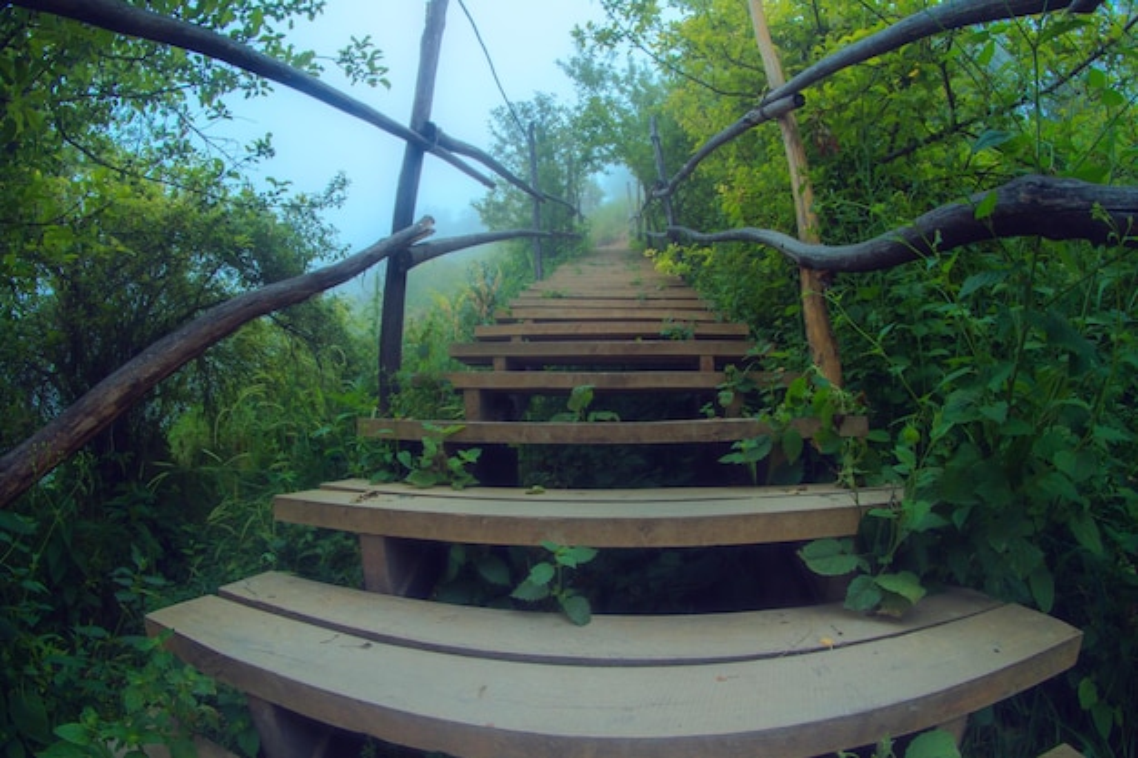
The estimated depth of the weathered wood plank at x=589, y=638 from the camera is four feet.
The spot at x=1064, y=555 is at a depth of four feet.
Measured from the camera, the spot at x=1131, y=215 is three feet away.
From where the picture was taken, the wooden step at x=584, y=513 is about four feet away.
Measured from the camera, the spot at x=0, y=402 is six feet away.
